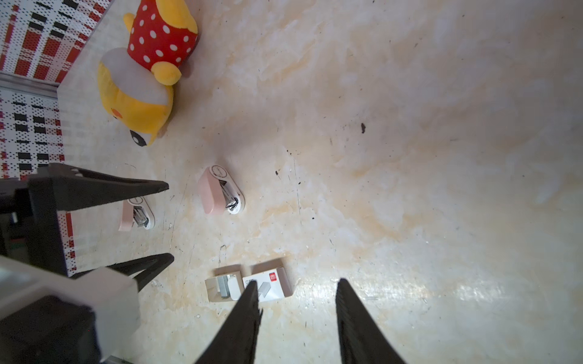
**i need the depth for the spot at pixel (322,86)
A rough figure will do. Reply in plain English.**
The spot at pixel (322,86) sits about 21 cm away.

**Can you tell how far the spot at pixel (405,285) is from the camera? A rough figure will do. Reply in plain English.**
18 cm or so.

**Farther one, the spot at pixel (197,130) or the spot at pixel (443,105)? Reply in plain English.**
The spot at pixel (197,130) is farther.

